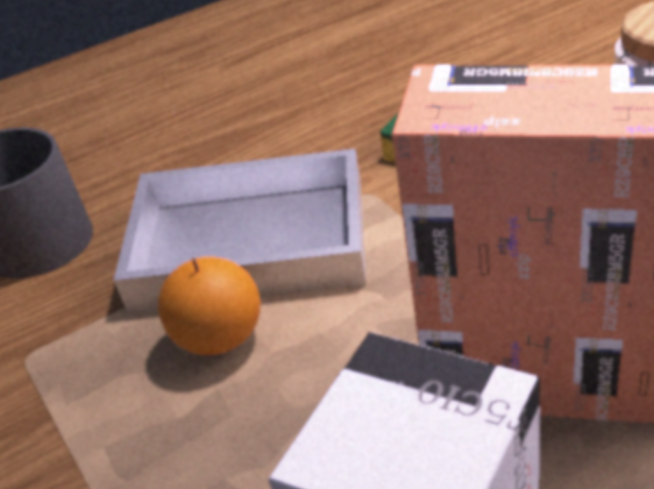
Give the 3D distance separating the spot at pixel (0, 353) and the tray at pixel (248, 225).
Just about 19.6cm.
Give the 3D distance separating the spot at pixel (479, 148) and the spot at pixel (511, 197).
Just about 3.0cm.
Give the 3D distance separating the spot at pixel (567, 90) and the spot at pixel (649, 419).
Just about 20.2cm.
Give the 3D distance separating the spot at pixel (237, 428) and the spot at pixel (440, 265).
Just about 17.6cm.
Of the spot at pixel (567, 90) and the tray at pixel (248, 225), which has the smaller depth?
I'd say the spot at pixel (567, 90).
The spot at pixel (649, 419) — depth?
I'd estimate 48.8cm.
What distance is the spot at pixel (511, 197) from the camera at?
The spot at pixel (511, 197) sits about 41.2cm away.
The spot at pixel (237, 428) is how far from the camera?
Approximately 53.9cm.
